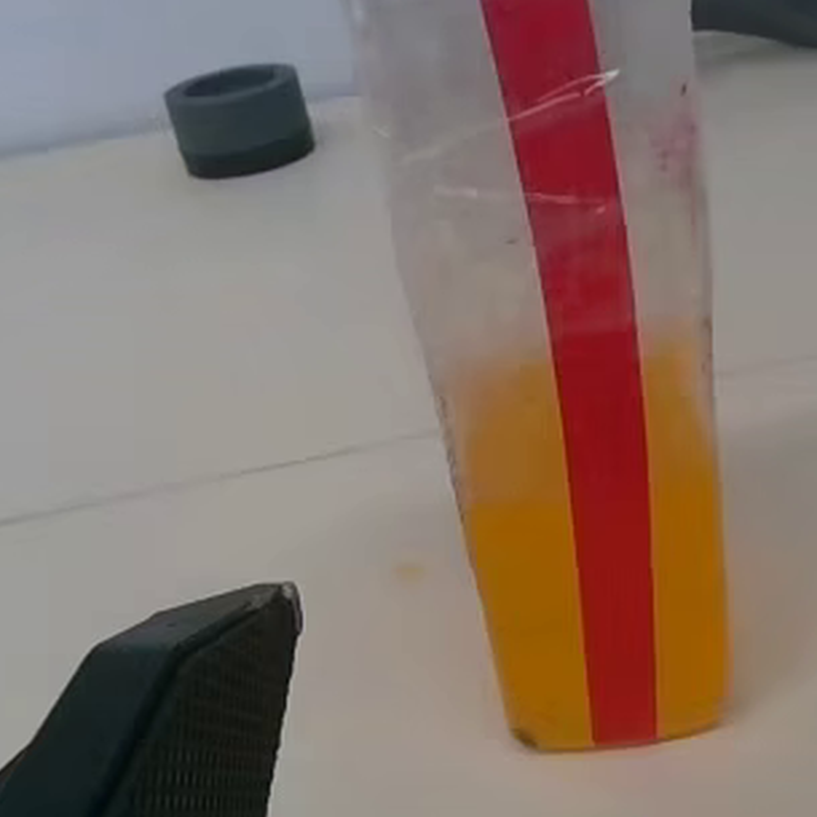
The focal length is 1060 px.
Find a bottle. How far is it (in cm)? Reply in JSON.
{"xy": [523, 36], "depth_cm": 12.1}
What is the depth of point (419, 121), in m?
0.125
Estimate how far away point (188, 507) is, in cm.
27.1
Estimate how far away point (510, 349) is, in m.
0.143
